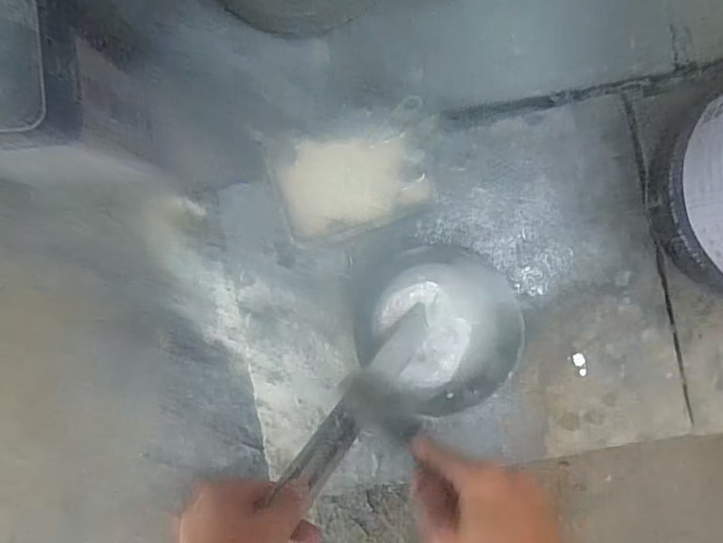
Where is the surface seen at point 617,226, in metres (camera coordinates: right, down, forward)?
(0.289, -0.051, 0.564)

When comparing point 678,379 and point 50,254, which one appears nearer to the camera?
point 678,379

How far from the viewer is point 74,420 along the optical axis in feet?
2.369

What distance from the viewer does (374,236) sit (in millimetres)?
595

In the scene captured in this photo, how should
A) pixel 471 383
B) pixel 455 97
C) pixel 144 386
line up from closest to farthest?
pixel 471 383 < pixel 455 97 < pixel 144 386

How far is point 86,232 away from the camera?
0.713 meters

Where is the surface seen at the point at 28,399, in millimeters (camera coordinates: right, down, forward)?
(-468, 180, 721)

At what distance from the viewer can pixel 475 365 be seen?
0.552 m

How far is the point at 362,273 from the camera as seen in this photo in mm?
600

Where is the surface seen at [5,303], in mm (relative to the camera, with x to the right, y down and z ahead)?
(-496, 45, 717)

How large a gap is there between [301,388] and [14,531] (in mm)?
486

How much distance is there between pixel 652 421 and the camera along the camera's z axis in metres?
0.559

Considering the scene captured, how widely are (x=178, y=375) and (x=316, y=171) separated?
37.3 centimetres

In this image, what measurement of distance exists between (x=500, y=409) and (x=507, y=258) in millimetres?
173

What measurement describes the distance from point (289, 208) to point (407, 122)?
0.142 meters

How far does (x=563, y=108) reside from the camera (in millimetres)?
579

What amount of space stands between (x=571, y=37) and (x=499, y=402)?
1.405 feet

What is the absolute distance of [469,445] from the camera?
0.579 metres

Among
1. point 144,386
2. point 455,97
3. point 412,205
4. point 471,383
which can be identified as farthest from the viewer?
point 144,386

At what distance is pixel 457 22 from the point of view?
1.972ft

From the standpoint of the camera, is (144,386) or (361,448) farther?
(144,386)

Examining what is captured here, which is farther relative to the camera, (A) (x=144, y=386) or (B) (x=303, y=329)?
(A) (x=144, y=386)

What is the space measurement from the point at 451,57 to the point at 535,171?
17.2cm
